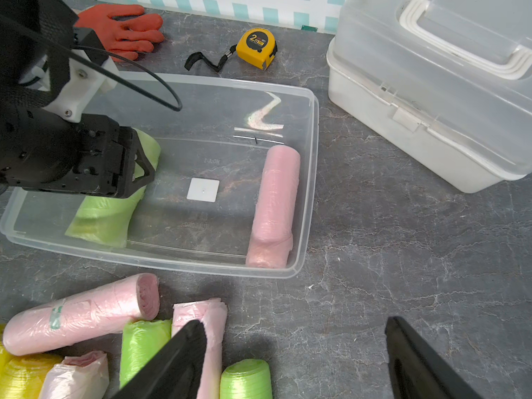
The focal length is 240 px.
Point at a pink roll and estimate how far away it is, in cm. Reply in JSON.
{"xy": [274, 204], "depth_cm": 27.9}
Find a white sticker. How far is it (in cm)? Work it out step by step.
Position in the image: (202, 188)
Edges: (189, 188), (218, 191)
Apparent span = sqrt((218 - 189)**2 + (191 - 188)**2) = 29 px
Actual span ~ 4.2 cm
Depth = focal length * actual span / apparent span = 240 * 4.2 / 29 = 34.8 cm
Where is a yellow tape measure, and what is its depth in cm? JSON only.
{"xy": [256, 48], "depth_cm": 38.4}
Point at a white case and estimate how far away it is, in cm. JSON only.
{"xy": [453, 109], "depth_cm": 25.3}
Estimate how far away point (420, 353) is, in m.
0.075
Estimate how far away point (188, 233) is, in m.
0.316
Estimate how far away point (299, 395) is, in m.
0.259
